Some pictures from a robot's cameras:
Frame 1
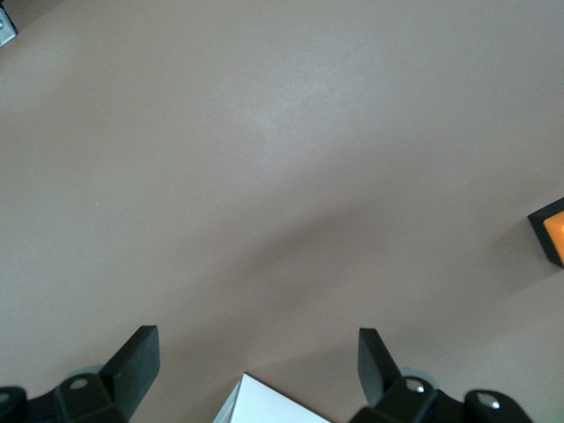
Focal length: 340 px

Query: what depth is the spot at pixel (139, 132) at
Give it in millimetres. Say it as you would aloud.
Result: Four hundred fifty-four millimetres
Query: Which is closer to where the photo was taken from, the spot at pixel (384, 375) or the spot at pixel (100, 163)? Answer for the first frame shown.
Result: The spot at pixel (384, 375)
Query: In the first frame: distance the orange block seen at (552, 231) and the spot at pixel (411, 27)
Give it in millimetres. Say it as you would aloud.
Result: Three hundred two millimetres
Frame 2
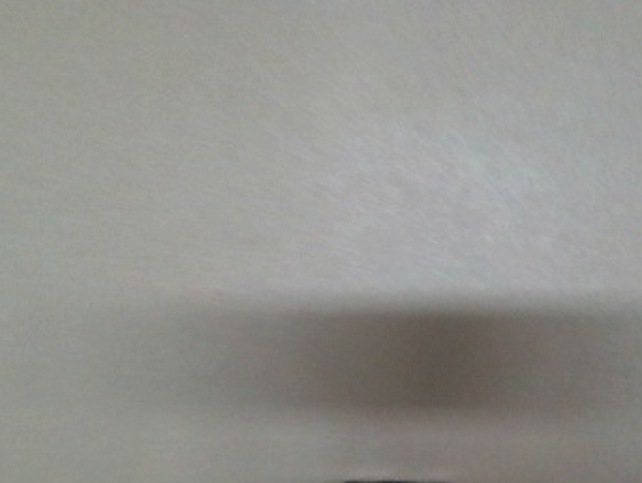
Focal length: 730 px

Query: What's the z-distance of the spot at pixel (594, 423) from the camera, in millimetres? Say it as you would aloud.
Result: One hundred ninety millimetres
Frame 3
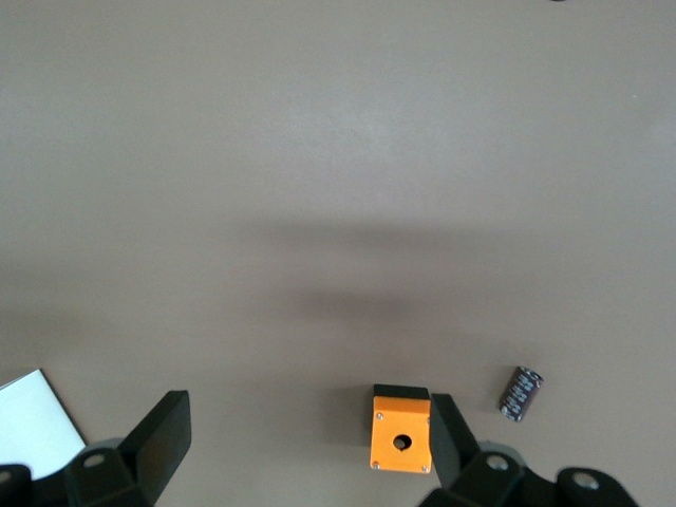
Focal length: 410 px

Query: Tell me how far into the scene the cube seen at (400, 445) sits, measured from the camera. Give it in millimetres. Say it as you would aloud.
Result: Four hundred eighty-six millimetres
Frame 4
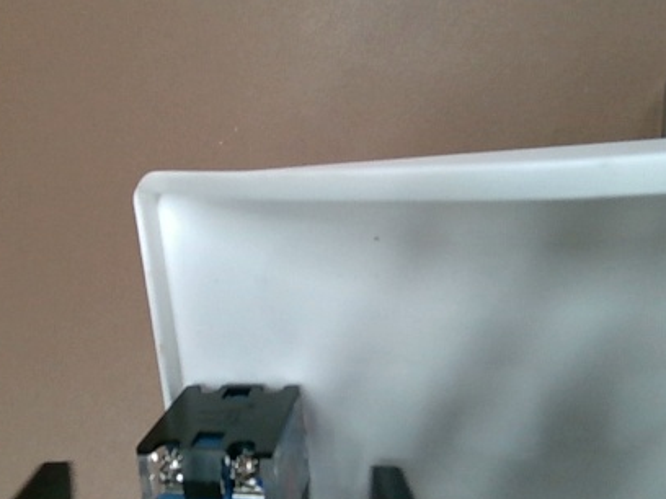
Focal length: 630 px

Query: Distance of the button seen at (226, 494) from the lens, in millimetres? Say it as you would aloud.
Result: One hundred twenty-seven millimetres
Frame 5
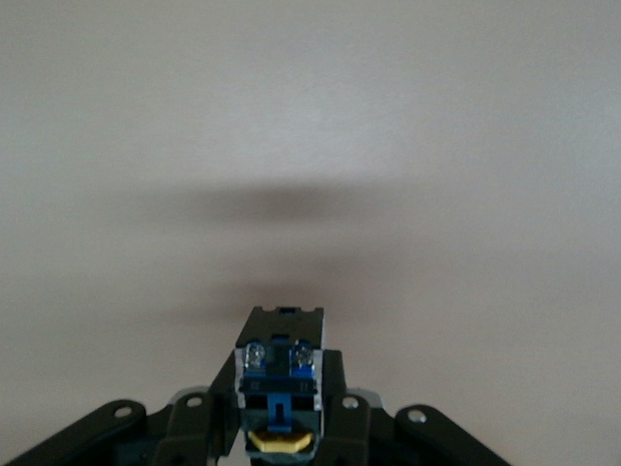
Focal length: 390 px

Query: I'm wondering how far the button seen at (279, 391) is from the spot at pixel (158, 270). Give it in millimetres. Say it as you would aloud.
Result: Two hundred seventeen millimetres
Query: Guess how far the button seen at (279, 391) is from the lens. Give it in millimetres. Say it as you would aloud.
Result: One hundred twenty-five millimetres
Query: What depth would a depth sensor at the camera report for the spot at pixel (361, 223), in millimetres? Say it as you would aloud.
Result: Three hundred nine millimetres
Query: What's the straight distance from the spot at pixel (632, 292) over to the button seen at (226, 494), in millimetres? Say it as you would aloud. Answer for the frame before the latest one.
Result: One hundred millimetres
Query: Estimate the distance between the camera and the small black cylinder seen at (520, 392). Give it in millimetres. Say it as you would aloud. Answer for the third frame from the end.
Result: Four hundred ninety-nine millimetres
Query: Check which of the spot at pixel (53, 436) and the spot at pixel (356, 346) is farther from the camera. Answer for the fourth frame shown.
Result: The spot at pixel (53, 436)
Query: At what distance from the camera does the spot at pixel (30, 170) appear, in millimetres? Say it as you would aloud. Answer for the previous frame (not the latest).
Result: Three hundred seventy-five millimetres
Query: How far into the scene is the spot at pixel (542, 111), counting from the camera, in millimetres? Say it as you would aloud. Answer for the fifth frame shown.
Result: Two hundred ninety-eight millimetres
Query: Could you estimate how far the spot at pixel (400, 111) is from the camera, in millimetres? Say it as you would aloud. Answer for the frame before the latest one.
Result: Three hundred forty-five millimetres
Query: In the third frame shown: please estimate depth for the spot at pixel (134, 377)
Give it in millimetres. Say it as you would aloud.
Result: Five hundred fifty-six millimetres
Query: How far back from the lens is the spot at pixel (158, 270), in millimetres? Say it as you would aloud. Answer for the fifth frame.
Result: Three hundred ten millimetres
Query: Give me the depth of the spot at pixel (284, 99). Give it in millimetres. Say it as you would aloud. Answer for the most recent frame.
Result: Two hundred ninety millimetres
